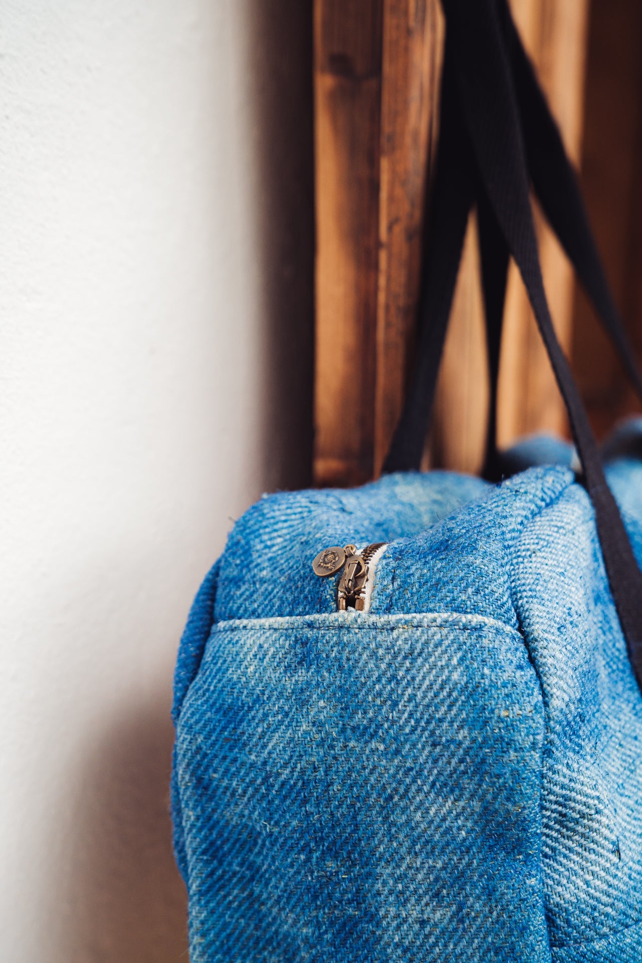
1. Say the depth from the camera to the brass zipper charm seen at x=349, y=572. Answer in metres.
0.415 m
